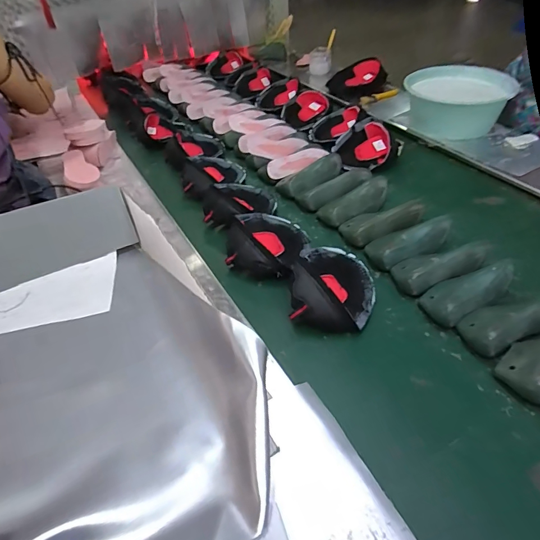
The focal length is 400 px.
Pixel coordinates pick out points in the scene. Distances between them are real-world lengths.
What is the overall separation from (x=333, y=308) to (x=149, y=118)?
3.313 ft

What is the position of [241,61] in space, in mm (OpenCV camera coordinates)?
(-141, -1016, 1934)

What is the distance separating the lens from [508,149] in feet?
3.789

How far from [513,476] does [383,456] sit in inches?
6.52

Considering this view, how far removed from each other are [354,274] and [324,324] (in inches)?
5.66

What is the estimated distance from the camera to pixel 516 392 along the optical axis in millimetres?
607

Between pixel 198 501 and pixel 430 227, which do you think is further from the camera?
pixel 430 227

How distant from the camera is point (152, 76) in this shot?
71.65 inches

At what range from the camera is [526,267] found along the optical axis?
806mm

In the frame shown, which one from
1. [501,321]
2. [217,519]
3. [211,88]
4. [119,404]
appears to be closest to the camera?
[217,519]

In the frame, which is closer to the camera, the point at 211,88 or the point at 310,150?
the point at 310,150

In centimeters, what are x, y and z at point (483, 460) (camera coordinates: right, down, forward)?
(29.2, 26.0, 54.2)

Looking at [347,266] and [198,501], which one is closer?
[198,501]

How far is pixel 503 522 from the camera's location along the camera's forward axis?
486mm

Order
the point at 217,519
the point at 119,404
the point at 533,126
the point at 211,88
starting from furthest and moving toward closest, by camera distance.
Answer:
the point at 211,88 → the point at 533,126 → the point at 119,404 → the point at 217,519

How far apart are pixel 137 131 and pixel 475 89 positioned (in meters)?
1.087

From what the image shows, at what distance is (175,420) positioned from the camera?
553 millimetres

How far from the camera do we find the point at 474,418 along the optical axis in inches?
23.05

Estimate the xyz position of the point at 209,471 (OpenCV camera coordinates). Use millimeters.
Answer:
(-77, 254, 500)

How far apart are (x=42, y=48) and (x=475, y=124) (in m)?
1.607

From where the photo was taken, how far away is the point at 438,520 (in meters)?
0.502

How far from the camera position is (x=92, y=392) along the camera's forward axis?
1.950 ft

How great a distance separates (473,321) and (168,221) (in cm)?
69.0
